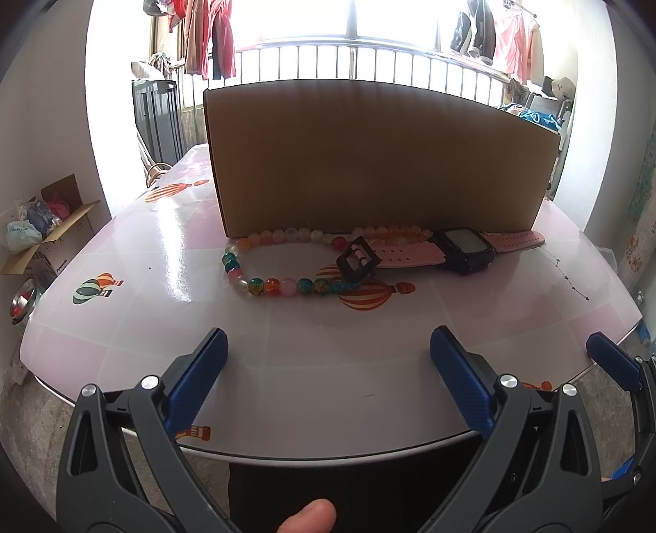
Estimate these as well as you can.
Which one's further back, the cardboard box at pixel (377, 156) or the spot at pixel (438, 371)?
the cardboard box at pixel (377, 156)

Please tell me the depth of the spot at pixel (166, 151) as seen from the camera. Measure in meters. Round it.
1.13 meters

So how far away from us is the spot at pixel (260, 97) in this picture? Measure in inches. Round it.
6 inches

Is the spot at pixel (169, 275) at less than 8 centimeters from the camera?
no

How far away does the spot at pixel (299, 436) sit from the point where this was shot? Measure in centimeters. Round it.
10 centimeters

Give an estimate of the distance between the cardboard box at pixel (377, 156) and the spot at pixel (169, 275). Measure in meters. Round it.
0.19 meters

